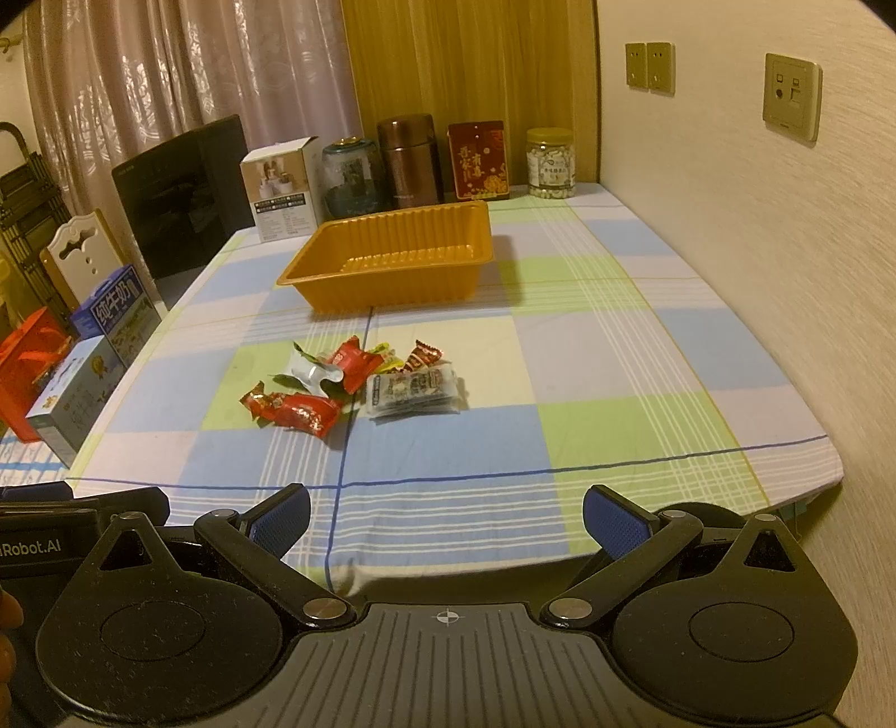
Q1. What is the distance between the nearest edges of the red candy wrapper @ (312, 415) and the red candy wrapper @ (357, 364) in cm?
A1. 2.1

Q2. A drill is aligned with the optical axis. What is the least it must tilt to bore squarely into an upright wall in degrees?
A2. 40

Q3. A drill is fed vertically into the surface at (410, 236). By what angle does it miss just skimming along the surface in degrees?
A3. 13

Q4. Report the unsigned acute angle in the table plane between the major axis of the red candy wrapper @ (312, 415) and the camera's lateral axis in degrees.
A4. 22

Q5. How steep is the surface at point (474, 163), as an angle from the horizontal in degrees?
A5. 89

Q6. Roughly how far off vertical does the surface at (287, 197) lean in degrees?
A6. 0

